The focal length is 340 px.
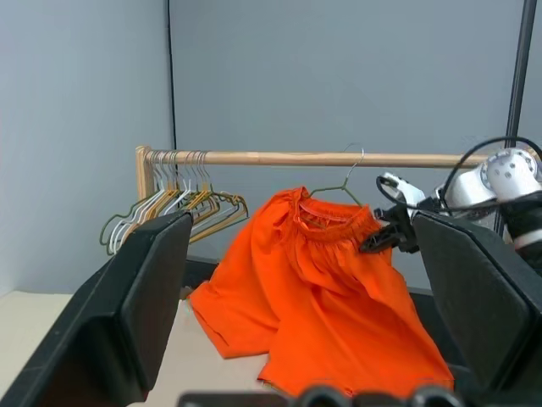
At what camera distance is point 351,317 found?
52.5 cm

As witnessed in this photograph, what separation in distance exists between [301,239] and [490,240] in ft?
1.675

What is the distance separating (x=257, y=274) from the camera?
23.19 inches

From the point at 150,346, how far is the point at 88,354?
14 millimetres

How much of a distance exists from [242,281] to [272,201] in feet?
0.543

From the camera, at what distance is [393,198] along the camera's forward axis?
47.0 cm

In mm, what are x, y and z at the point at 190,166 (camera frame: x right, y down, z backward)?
(-160, -78, -680)

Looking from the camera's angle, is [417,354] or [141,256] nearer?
[141,256]

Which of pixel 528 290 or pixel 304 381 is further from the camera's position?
pixel 304 381

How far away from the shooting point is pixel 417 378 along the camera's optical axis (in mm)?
452

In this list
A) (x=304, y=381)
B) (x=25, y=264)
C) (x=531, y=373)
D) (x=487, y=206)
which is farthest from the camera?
(x=25, y=264)

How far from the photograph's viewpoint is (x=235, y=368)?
509 millimetres

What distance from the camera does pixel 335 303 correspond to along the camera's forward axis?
0.537 m

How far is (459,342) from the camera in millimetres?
84

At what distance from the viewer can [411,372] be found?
46.0 cm

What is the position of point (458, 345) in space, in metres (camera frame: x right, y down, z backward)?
(0.049, 0.036, -0.085)

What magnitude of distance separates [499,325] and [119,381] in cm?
7.9
